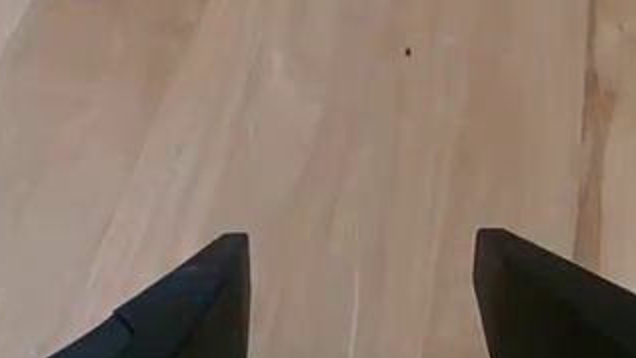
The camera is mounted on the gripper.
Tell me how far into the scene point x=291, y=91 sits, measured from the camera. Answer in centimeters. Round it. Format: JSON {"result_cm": 20}
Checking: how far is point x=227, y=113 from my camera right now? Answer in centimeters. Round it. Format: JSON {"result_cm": 19}
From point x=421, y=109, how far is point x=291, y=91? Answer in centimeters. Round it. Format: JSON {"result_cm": 4}
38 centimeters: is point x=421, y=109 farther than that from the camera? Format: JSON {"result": false}
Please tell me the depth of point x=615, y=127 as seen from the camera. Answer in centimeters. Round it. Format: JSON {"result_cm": 24}
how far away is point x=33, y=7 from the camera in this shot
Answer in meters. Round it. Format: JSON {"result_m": 0.19}
